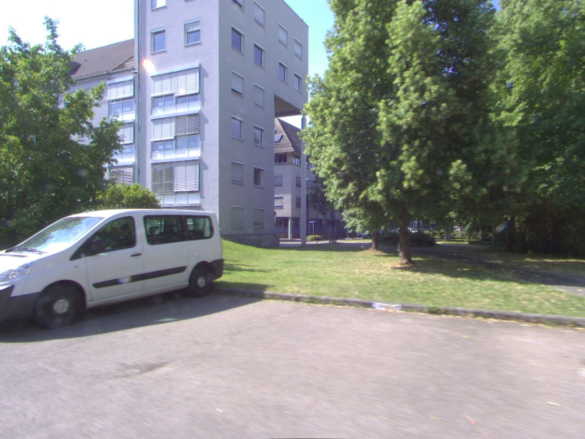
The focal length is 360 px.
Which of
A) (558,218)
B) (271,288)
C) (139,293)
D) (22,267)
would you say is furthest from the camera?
(558,218)

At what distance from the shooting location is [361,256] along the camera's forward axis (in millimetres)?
18944

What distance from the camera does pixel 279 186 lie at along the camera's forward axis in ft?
175

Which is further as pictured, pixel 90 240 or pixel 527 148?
pixel 527 148

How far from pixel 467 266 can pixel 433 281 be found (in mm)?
5251

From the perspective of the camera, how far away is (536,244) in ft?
70.4

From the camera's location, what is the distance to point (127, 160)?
28.0 m

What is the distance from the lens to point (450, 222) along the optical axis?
40.4 feet

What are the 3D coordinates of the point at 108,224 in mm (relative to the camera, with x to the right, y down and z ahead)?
(-3270, 80, 6496)

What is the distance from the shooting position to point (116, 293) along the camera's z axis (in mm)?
6536

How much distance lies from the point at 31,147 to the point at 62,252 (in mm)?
8872

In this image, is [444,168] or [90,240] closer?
[90,240]

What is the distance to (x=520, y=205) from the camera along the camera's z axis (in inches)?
467

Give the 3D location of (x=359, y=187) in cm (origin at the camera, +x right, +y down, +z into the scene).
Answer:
(230, -106, 1226)

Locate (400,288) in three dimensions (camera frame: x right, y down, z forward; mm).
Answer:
(2592, 1584, 8483)

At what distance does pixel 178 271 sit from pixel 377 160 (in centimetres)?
741

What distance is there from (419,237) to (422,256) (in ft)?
30.9

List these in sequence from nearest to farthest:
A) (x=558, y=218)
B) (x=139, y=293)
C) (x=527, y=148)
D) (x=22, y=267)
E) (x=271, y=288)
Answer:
(x=22, y=267), (x=139, y=293), (x=271, y=288), (x=527, y=148), (x=558, y=218)

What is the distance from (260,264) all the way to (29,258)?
9086 millimetres

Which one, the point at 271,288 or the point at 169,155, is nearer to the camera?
the point at 271,288

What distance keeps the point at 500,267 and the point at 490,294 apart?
7020mm

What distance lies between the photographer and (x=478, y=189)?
10.4m

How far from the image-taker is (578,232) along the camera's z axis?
17.1m
